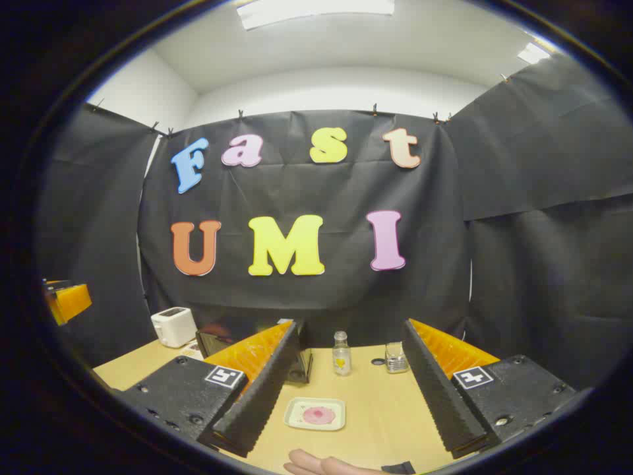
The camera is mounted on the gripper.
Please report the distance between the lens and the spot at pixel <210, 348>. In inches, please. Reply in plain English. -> About 21.6in.
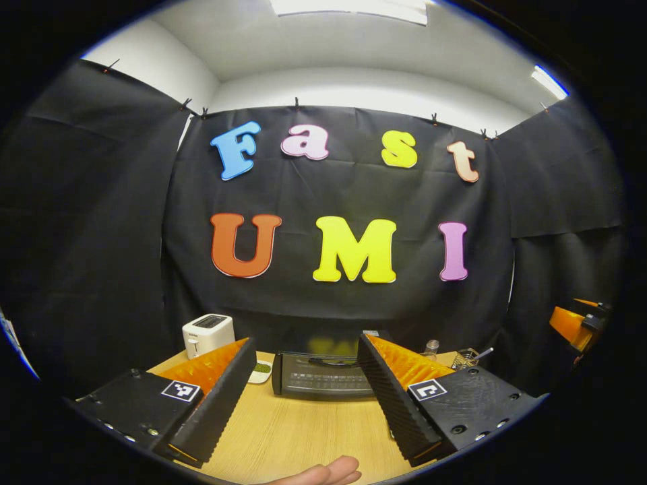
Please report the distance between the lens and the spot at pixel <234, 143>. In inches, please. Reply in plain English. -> About 34.3in.
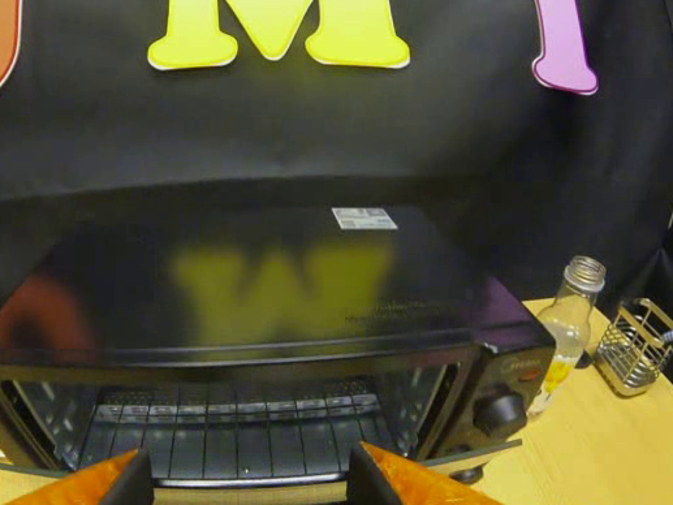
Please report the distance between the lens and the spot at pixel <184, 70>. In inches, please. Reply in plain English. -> About 17.0in.
